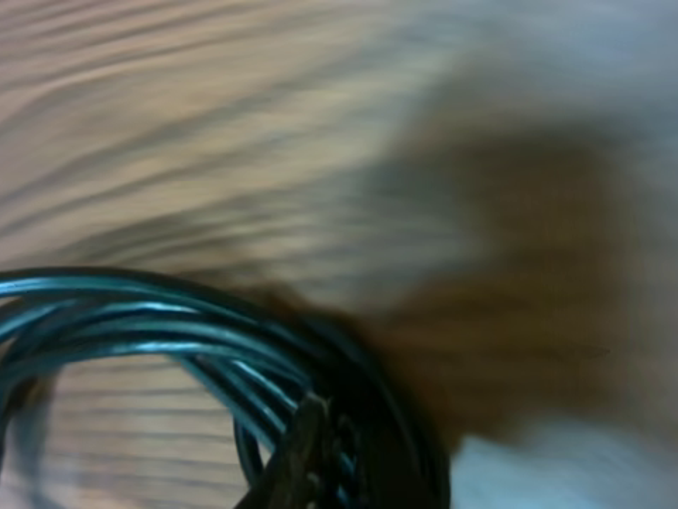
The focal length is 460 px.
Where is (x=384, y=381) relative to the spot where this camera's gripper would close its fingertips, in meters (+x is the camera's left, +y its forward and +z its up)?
(-0.006, 0.003, 0.007)

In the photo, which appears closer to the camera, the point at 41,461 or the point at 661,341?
the point at 661,341

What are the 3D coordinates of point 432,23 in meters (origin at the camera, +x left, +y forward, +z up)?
(-0.017, 0.081, 0.041)

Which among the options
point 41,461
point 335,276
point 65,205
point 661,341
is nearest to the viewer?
point 661,341

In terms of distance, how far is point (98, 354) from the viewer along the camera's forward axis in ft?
0.391

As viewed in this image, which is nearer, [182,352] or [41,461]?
[182,352]

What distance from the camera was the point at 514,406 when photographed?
9.0 centimetres

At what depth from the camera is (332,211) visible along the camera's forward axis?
9.5 cm

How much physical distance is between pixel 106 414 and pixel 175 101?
0.300ft

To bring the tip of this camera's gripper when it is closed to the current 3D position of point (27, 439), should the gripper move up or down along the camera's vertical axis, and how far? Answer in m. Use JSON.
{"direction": "down", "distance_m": 0.025}

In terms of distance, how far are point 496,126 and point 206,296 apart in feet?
0.235

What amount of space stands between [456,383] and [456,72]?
6.0 centimetres

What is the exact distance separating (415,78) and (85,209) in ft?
0.296

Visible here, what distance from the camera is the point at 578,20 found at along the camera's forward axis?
0.072m

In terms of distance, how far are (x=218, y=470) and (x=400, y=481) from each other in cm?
7.8

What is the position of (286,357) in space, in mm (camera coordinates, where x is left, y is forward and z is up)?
(11, 100, -22)

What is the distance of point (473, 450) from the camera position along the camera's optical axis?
0.311ft

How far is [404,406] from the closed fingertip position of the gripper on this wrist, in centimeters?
1.1

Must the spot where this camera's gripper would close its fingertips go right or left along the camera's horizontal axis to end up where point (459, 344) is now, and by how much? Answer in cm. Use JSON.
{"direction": "right", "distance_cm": 2.1}

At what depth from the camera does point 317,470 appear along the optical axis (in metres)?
0.065

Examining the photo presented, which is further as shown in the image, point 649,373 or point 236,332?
point 236,332

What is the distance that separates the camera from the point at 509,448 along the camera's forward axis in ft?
0.302

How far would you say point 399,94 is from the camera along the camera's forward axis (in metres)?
0.086

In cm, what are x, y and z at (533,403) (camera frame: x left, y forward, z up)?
(-3.8, 8.8, -2.9)

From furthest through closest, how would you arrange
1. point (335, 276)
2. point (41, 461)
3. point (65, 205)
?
point (41, 461) > point (65, 205) > point (335, 276)

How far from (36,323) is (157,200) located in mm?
56

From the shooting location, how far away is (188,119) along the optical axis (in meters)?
0.103
